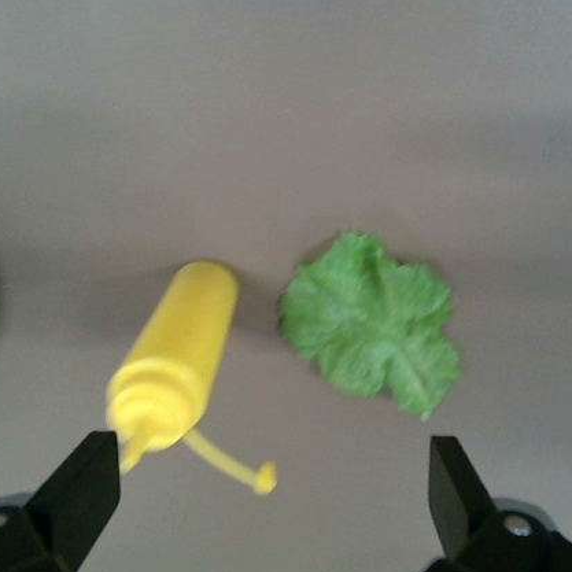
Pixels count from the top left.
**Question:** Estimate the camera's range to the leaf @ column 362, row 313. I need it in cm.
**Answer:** ~39.1 centimetres.

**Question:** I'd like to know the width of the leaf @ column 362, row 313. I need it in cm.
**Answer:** ~14.8 centimetres.

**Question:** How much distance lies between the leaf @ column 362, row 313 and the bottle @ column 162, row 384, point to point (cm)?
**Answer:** ~17.6 centimetres.

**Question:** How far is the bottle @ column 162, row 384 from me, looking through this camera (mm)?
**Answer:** ~254 millimetres.

